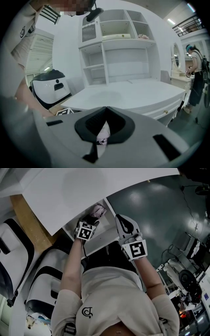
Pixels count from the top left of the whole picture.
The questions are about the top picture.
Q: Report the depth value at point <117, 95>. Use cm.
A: about 31.2 centimeters
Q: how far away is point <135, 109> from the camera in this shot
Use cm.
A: about 18.0 centimeters
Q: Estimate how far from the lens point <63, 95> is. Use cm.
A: about 57.8 centimeters
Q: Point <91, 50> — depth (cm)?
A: about 57.5 centimeters
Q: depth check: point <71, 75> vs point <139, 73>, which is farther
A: point <71, 75>
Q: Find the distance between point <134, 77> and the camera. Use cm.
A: about 69.8 centimeters
